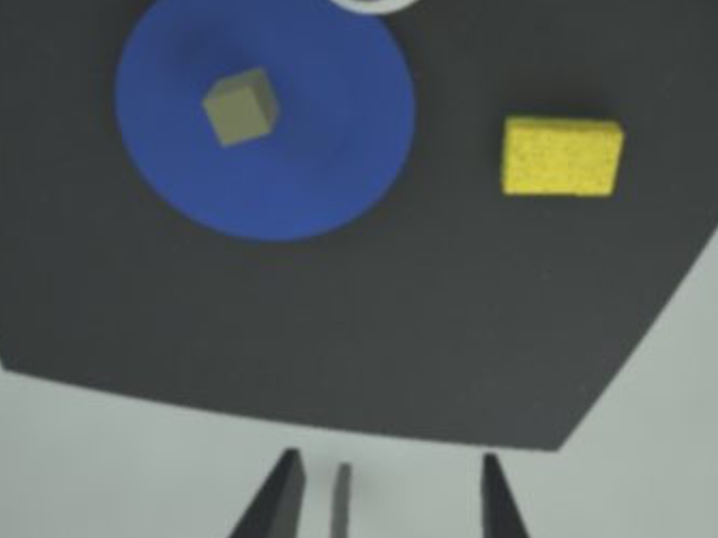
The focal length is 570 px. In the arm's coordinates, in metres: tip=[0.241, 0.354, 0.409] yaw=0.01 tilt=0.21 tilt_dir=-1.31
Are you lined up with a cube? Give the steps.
Cube: pixel (243, 106)
Going straight down, the gripper lands at: (402, 1)
Gap right in the picture ≈ -0.123 m
Gap up in the picture ≈ -0.061 m
Picture right, in the arm's axes = (cos(yaw), sin(yaw)) = (cos(0.01), sin(0.01)) = (1.000, 0.010)
Picture up, in the arm's axes = (-sin(yaw), cos(yaw)) = (-0.010, 1.000)
Move = gap right · picture right + gap up · picture up = -0.123 · (1.000, 0.010) + (-0.061) · (-0.010, 1.000) = (-0.122, -0.062) m
Goal = tip + move = (0.241, 0.354) + (-0.122, -0.062) = (0.119, 0.292) m
Distance to move = √((-0.122)² + (-0.062)²) = 0.137 m
Lined up (within 0.02 m)? 0.137 ≥ 0.02, so no
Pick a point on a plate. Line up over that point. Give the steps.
Plate: pixel (311, 84)
Going straight down, the gripper lands at: (402, 1)
Gap right in the picture ≈ -0.076 m
Gap up in the picture ≈ -0.065 m
Picture right, in the arm's axes = (cos(yaw), sin(yaw)) = (cos(0.01), sin(0.01)) = (1.000, 0.010)
Picture up, in the arm's axes = (-sin(yaw), cos(yaw)) = (-0.010, 1.000)
Move = gap right · picture right + gap up · picture up = -0.076 · (1.000, 0.010) + (-0.065) · (-0.010, 1.000) = (-0.075, -0.066) m
Goal = tip + move = (0.241, 0.354) + (-0.075, -0.066) = (0.166, 0.288) m
Distance to move = √((-0.075)² + (-0.066)²) = 0.100 m
Lined up before the move (within 0.02 m)? 0.100 ≥ 0.02, so no
